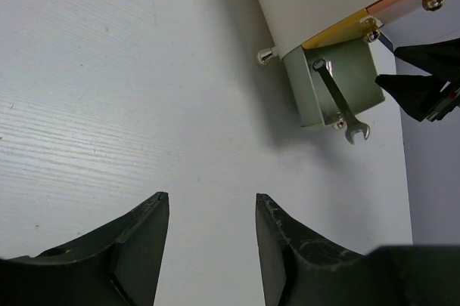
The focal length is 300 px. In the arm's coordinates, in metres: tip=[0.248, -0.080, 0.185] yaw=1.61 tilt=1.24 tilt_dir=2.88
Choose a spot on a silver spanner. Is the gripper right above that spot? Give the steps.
Silver spanner: pixel (356, 126)
Going straight down, the gripper lands at: (97, 216)
Error right in the image ≈ 0.332 m
Error up in the image ≈ 0.144 m
Image right, in the arm's axes = (cos(yaw), sin(yaw)) = (cos(1.61), sin(1.61)) = (-0.039, 0.999)
Image up, in the arm's axes = (-sin(yaw), cos(yaw)) = (-0.999, -0.039)
Move = error right × image right + error up × image up = 0.332 × (-0.039, 0.999) + 0.144 × (-0.999, -0.039) = (-0.157, 0.326) m
New position = tip + move = (0.248, -0.080) + (-0.157, 0.326) = (0.091, 0.246) m
Distance to move = √((-0.157)² + 0.326²) = 0.362 m
Lined up (within 0.02 m)? 0.362 ≥ 0.02, so no
